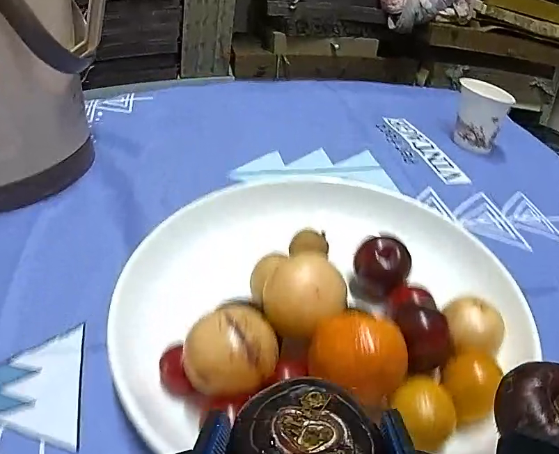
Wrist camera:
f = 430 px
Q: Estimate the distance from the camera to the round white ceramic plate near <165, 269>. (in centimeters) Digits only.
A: 27.4
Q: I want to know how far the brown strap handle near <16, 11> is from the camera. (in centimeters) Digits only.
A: 27.5
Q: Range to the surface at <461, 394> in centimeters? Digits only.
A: 18.9
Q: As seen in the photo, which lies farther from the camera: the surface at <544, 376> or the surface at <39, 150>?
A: surface at <39, 150>
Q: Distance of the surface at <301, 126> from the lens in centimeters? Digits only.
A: 52.4
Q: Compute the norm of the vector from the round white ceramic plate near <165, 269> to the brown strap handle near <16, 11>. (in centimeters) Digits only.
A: 25.8
